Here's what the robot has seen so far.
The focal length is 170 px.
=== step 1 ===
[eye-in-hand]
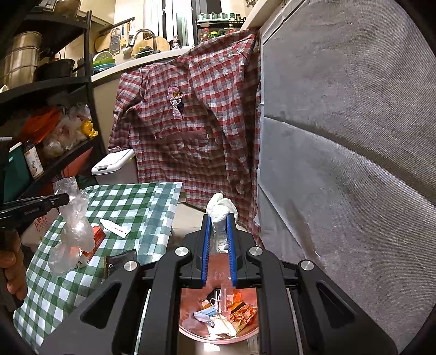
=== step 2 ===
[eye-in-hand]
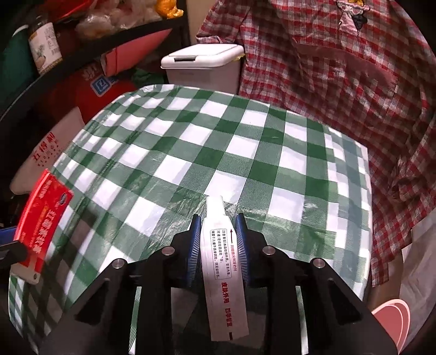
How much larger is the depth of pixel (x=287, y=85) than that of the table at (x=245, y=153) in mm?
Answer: 282
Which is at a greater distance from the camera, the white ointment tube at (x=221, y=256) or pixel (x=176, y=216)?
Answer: pixel (x=176, y=216)
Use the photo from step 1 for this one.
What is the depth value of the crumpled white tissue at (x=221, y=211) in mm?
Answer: 120
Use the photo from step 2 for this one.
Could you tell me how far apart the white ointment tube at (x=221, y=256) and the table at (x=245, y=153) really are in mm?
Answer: 118
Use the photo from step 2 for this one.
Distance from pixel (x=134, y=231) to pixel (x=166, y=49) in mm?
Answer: 663
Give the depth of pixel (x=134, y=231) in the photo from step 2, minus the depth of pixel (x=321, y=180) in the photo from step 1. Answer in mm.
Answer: -51
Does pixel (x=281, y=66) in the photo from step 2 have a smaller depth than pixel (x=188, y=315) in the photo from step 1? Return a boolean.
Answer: false
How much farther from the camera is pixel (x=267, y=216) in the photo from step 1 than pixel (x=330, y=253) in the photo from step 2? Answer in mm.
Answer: 302
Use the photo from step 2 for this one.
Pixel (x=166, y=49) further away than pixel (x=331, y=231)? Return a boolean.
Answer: true
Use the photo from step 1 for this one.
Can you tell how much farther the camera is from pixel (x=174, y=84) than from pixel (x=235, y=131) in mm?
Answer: 146
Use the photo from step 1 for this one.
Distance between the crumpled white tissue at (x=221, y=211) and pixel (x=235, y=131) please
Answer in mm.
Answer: 387
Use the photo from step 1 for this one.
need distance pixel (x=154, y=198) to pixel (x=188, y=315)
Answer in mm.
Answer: 381
